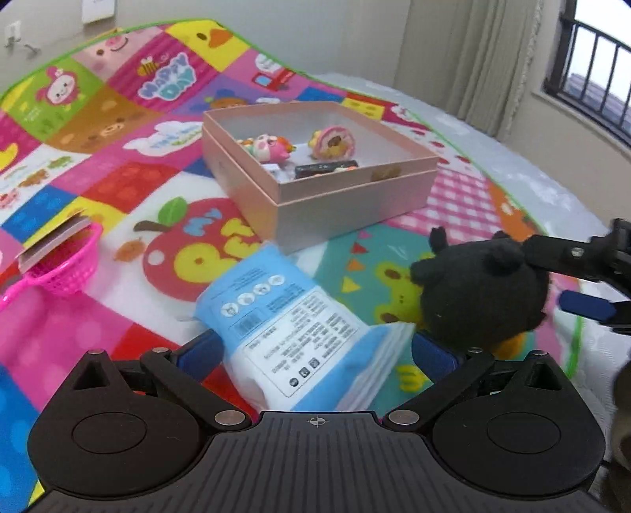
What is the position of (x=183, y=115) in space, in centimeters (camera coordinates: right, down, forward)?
(-25.8, -28.2, 48.3)

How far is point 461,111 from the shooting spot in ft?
4.675

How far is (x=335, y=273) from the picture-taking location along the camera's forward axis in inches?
9.21

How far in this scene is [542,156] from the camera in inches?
45.66

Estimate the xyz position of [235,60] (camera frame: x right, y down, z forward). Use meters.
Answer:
(-0.202, -0.498, 0.595)

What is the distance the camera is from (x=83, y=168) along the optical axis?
0.313 m

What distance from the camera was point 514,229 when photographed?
322 millimetres

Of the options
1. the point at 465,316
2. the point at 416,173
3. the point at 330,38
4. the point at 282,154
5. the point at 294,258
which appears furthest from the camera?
the point at 330,38

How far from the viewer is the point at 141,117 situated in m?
0.460

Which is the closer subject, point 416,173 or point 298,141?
point 416,173

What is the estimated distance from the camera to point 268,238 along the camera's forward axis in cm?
23.3

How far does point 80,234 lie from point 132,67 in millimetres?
538

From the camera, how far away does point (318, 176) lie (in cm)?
21.1

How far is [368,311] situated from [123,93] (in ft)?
2.152

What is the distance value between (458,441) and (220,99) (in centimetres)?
67.6

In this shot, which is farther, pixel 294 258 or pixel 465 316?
pixel 294 258

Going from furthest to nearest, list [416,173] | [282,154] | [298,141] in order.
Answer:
[298,141] > [282,154] > [416,173]

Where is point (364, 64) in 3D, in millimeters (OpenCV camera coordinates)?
(228, -939, 1175)

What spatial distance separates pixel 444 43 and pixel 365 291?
1790 mm

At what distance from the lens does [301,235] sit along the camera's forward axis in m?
0.237

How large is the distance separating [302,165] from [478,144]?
0.540 metres

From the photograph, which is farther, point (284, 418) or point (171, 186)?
point (171, 186)

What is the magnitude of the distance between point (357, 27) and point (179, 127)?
1.148 m
